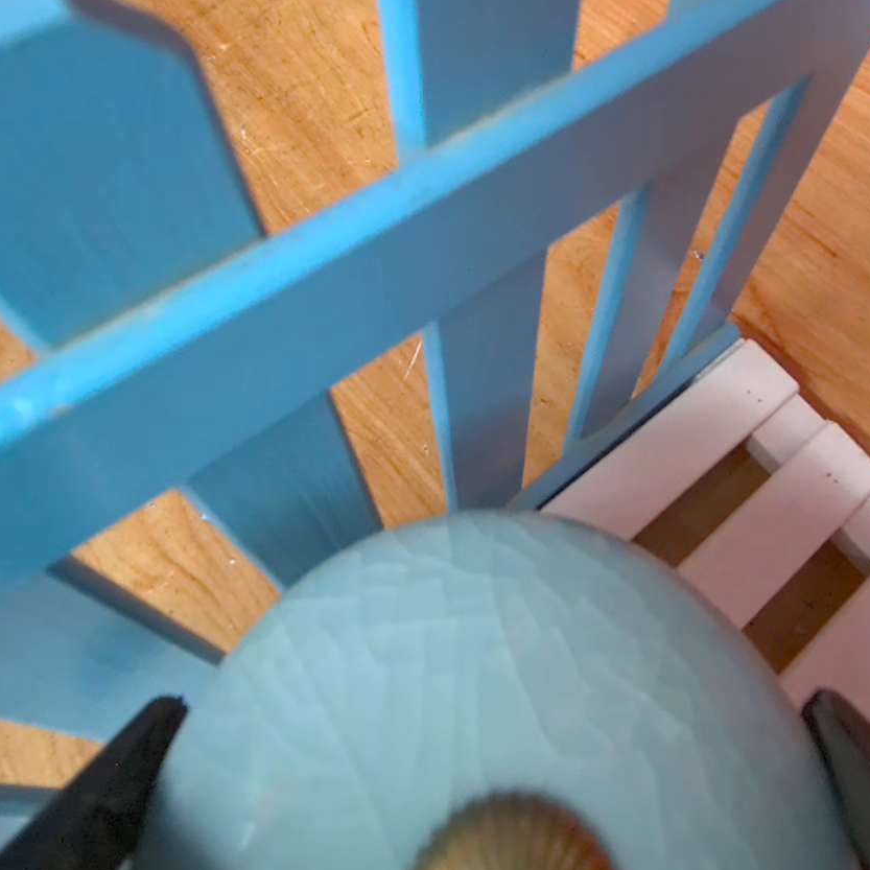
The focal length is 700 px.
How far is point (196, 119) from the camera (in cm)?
5.6
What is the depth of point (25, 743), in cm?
17.2
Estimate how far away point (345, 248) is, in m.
0.068
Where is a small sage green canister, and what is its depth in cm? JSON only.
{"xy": [491, 756], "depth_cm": 7.0}
